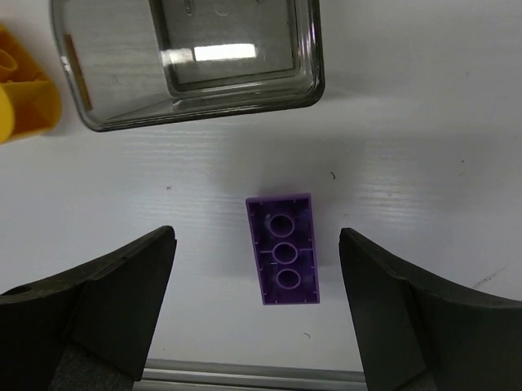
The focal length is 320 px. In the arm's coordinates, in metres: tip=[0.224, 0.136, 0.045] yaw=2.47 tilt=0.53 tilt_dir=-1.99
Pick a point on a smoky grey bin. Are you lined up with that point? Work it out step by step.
Smoky grey bin: at (314, 65)
Going straight down, the gripper lands at: (259, 224)
Gap right in the image ~ 0.024 m
Gap up in the image ~ 0.073 m
Image right, in the arm's axes = (cos(yaw), sin(yaw)) = (cos(2.47), sin(2.47)) = (-0.783, 0.622)
Image up, in the arm's axes = (-sin(yaw), cos(yaw)) = (-0.622, -0.783)
Move = gap right * image right + gap up * image up = 0.024 * (-0.783, 0.622) + 0.073 * (-0.622, -0.783) = (-0.064, -0.042) m
Goal = tip + move = (0.224, 0.136) + (-0.064, -0.042) = (0.160, 0.094) m
Length of the move = sqrt((-0.064)**2 + (-0.042)**2) = 0.077 m
Lined up (within 0.02 m)? 0.077 >= 0.02, so no
